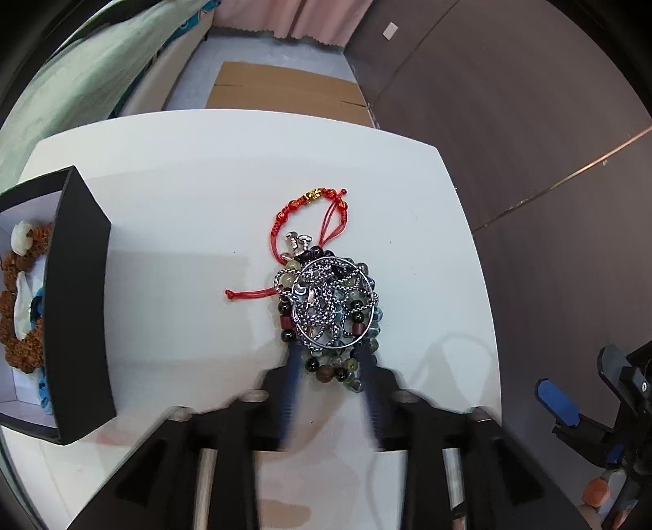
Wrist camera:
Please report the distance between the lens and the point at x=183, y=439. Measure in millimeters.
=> 51 millimeters
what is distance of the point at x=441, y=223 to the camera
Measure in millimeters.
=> 201 millimeters
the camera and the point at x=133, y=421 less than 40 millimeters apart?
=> Nope
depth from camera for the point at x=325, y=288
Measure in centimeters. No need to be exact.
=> 13 centimeters
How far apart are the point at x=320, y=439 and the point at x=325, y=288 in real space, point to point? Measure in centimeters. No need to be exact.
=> 9 centimeters
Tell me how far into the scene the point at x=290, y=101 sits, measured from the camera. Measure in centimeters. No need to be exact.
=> 77 centimeters
